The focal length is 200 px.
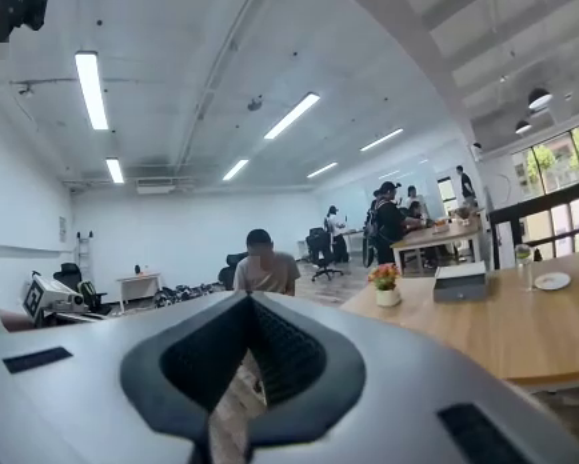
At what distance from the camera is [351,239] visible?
6815 mm

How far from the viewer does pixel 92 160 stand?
2842 millimetres

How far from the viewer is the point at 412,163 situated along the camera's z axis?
5026 millimetres

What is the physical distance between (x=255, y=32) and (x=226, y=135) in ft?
8.33

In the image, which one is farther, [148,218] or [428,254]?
[148,218]

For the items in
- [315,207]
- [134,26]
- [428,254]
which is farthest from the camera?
[315,207]

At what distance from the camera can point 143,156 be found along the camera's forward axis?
3513 mm

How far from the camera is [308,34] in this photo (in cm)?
190.9

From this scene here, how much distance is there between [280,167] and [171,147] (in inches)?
158.27

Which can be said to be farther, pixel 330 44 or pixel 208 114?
pixel 208 114

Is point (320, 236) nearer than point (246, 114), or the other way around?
point (246, 114)

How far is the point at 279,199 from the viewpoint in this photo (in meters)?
6.90

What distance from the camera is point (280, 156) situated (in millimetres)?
6159

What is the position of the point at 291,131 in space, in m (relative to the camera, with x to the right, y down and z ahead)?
(0.111, -2.524, 4.681)

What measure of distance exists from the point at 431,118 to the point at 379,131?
59.33 inches

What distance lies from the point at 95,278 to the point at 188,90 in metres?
4.84

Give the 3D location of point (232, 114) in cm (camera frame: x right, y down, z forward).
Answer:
(-103.8, -224.7, 329.3)

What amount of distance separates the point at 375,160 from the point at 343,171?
41.76 inches

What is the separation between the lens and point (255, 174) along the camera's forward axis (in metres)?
6.23

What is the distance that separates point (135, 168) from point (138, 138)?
1.44 m

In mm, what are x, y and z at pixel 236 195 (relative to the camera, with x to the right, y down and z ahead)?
(-1633, -1129, 6026)

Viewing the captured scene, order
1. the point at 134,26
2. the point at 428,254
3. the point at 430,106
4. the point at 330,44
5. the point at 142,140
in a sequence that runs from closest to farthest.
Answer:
the point at 134,26
the point at 330,44
the point at 142,140
the point at 428,254
the point at 430,106

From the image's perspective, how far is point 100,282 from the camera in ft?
11.91
